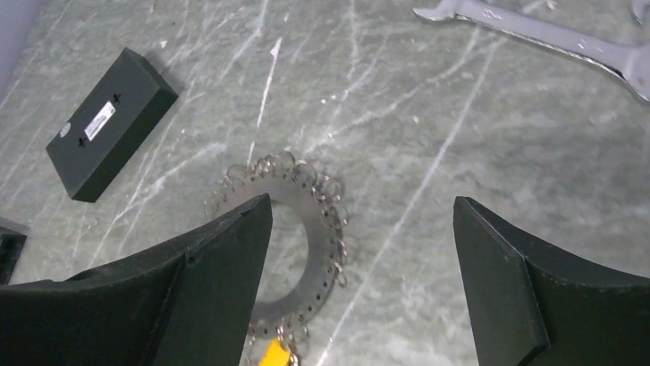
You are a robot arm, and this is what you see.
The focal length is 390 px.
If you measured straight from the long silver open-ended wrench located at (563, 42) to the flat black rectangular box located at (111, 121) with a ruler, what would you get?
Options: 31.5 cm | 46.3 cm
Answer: 46.3 cm
